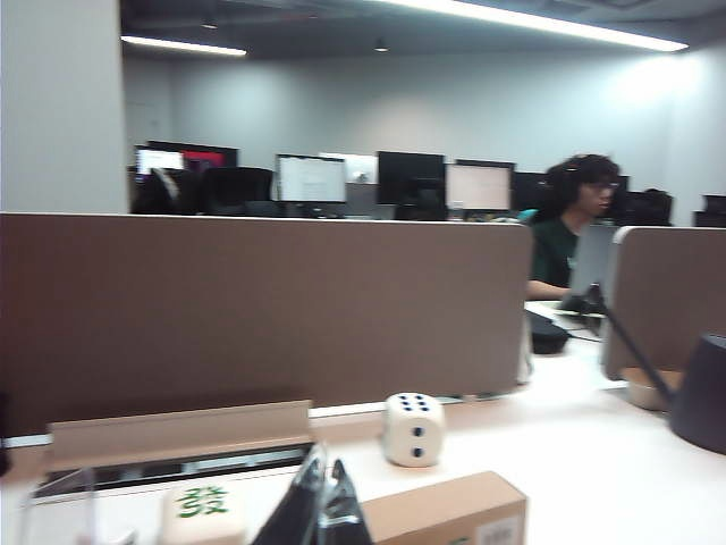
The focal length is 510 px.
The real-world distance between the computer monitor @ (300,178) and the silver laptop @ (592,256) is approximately 330.4 centimeters.
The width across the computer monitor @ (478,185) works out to 35.6 centimeters.
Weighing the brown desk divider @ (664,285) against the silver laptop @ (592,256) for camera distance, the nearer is the brown desk divider.
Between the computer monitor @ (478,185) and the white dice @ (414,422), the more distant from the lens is the computer monitor.
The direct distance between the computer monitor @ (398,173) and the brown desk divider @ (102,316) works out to 384.4 centimeters.
